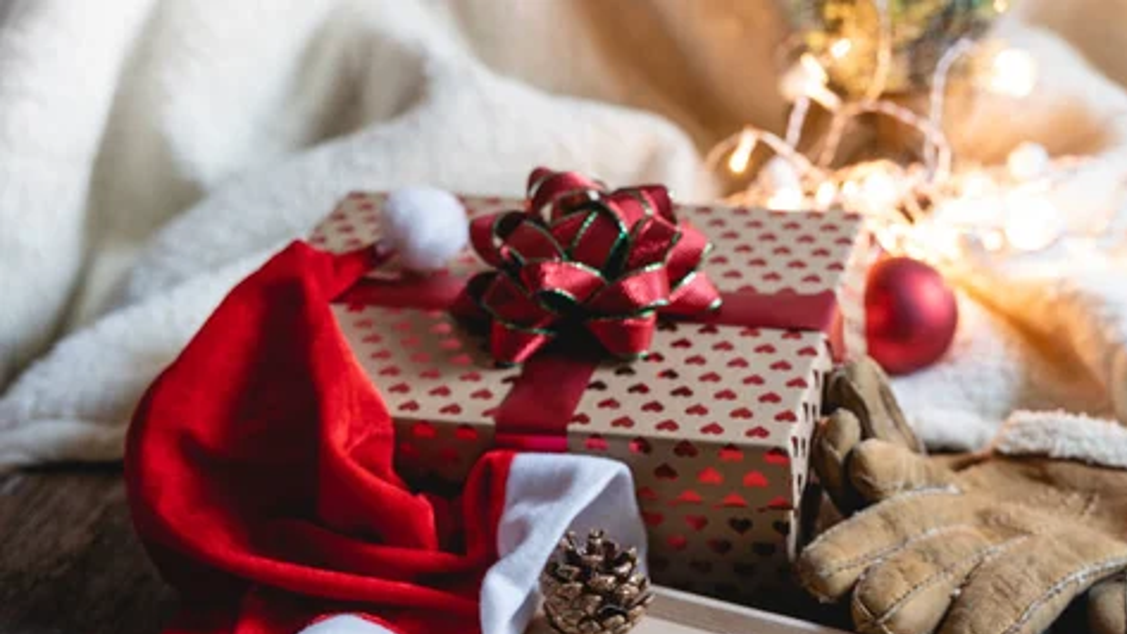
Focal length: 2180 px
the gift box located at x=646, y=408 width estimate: 22.4 centimetres
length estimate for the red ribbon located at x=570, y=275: 23.3 centimetres
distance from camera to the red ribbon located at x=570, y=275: 101.9 centimetres
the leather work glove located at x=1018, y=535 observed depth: 101.2 centimetres
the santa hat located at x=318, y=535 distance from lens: 99.5 centimetres
